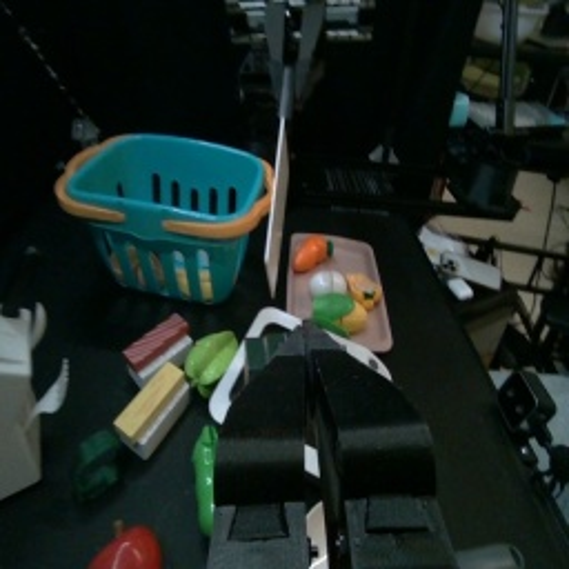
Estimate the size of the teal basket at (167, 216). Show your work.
True size ≈ 23.5 cm
Edge pixels: (57, 189), (248, 233)
Apparent size = √((248 − 57)² + (233 − 189)²) = 196 px
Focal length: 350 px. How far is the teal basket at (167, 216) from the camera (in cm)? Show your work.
Depth = focal length × true size ÷ apparent size = 350 × 23.5 ÷ 196 = 42.0 cm
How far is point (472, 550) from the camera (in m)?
0.315
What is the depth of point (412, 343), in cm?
49.9
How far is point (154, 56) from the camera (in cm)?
76.1
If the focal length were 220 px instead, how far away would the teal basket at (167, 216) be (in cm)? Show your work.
Depth = focal length × true size ÷ apparent size = 220 × 23.5 ÷ 196 = 26.4 cm
